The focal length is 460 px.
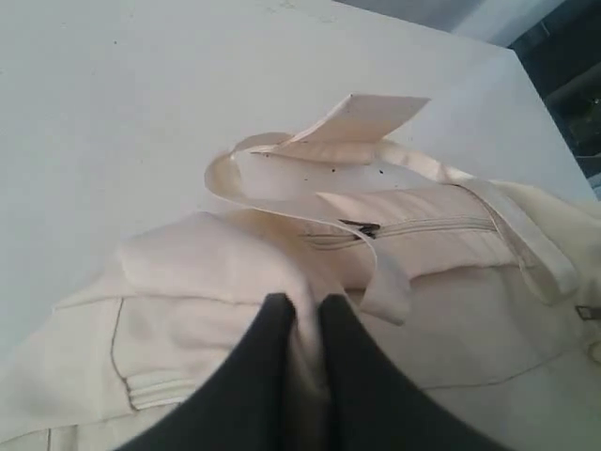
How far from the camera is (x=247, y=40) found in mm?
433

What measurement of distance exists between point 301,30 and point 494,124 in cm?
29.4

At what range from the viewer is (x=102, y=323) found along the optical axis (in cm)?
22.8

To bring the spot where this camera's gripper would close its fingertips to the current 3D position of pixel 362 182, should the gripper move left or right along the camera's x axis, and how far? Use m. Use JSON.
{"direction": "right", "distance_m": 0.054}

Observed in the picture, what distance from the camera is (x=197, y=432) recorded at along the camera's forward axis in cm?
6.2

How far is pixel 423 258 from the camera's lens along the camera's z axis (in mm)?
334

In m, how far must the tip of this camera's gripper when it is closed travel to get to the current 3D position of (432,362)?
0.247

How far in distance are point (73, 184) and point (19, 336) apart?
93mm

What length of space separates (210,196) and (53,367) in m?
0.145

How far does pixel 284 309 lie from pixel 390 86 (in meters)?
0.453

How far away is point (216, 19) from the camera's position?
1.399 ft

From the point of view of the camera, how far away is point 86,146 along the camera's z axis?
0.972 ft

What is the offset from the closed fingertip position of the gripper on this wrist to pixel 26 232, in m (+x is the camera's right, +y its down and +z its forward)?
(-0.149, -0.017, 0.132)

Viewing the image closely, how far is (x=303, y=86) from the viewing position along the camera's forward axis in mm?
440

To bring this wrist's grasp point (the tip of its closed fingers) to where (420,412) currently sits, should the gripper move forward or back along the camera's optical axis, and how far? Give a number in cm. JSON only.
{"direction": "back", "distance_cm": 5.1}

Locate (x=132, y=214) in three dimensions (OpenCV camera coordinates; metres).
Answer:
(-0.104, 0.006, 0.289)

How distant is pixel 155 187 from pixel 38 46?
124 mm

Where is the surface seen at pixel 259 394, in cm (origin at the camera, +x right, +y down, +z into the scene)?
(-0.6, 3.0, 7.3)

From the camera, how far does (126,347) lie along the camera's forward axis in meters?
0.223

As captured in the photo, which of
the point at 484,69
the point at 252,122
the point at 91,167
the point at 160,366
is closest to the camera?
the point at 160,366

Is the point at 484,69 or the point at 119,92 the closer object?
the point at 119,92

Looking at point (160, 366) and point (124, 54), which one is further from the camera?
point (124, 54)

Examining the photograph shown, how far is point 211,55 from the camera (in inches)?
15.71

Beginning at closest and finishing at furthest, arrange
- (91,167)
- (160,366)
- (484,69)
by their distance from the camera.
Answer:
(160,366) < (91,167) < (484,69)

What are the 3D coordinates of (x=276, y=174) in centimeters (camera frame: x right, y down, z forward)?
(-1.8, -2.4, 36.9)

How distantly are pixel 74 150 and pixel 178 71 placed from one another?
0.381 ft
